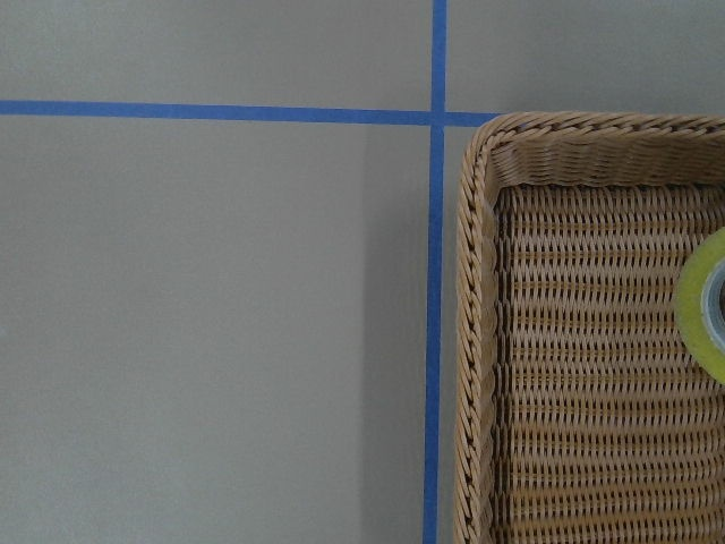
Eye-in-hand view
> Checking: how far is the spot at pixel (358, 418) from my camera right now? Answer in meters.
Approximately 0.377 m.
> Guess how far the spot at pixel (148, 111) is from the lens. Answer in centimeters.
Estimated at 37.0 cm.
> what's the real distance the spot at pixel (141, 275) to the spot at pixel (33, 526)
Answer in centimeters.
The distance is about 19.4 cm.
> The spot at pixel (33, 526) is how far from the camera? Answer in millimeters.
That's 371 mm.
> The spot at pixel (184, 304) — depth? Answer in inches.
14.7 in or so.
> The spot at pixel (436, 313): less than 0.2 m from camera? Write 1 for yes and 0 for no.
0
